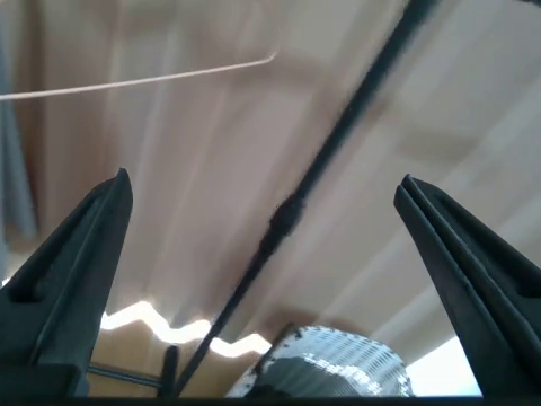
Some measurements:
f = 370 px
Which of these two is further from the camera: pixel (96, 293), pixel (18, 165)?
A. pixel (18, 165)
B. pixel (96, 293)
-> A
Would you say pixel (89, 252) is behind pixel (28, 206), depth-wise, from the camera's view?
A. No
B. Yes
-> A
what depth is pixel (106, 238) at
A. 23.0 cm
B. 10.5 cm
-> B
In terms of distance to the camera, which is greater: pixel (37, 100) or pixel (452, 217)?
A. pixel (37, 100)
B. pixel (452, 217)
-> A
